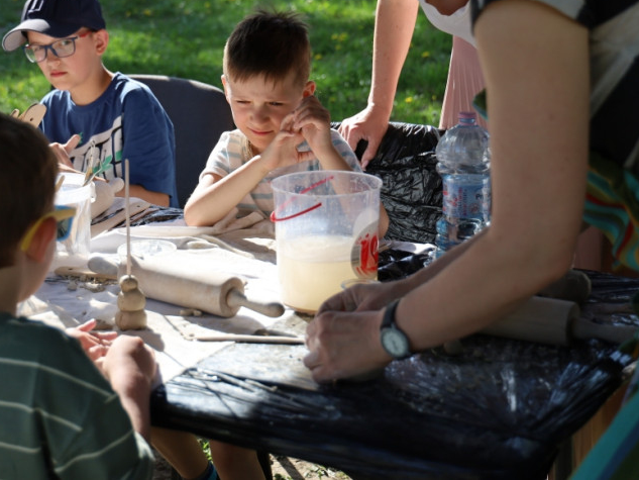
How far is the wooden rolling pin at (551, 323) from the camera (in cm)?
167.0
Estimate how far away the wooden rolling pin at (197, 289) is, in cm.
186.6
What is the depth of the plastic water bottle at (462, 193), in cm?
215.4
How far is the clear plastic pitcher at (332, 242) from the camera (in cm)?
189.6
